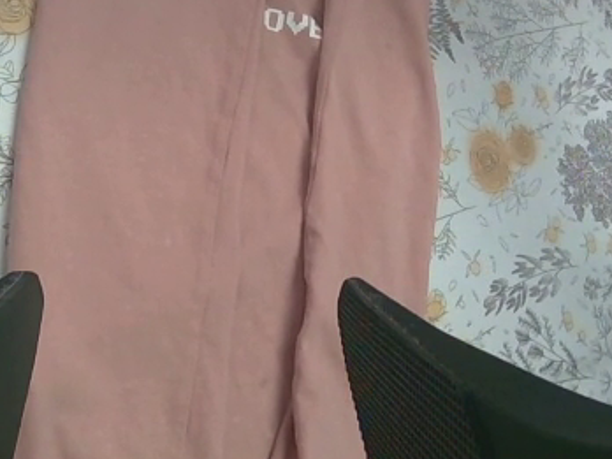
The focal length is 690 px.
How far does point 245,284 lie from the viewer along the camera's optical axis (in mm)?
362

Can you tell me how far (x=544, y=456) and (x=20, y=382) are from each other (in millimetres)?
100

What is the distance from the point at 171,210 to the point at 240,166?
49mm

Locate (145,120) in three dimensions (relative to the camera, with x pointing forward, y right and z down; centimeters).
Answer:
(33.7, -8.0, -5.5)

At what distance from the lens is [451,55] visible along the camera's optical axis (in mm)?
489

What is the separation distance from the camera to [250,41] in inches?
15.08

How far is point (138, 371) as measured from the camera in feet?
1.041

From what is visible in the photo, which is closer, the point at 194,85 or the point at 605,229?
the point at 194,85

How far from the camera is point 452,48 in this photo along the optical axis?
0.492m

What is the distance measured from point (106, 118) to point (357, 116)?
0.164 metres

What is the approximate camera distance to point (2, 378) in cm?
11.6

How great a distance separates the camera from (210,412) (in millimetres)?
338

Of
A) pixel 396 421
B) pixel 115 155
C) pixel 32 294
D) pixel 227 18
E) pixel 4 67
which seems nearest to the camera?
pixel 396 421

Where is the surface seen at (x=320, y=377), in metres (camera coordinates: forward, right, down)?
(0.374, 0.007, 0.078)

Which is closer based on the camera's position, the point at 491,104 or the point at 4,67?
the point at 4,67

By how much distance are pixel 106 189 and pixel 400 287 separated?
190 millimetres

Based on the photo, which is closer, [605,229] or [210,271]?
[210,271]

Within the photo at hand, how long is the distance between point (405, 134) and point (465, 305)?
0.115 meters

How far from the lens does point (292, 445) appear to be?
362 mm

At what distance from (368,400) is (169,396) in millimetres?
219

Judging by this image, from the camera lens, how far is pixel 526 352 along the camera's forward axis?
49.4cm

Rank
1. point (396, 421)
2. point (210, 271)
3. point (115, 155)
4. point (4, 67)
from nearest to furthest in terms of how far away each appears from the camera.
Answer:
point (396, 421) → point (4, 67) → point (115, 155) → point (210, 271)

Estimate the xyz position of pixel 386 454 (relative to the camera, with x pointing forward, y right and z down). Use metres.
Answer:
(0.116, 0.012, 0.036)
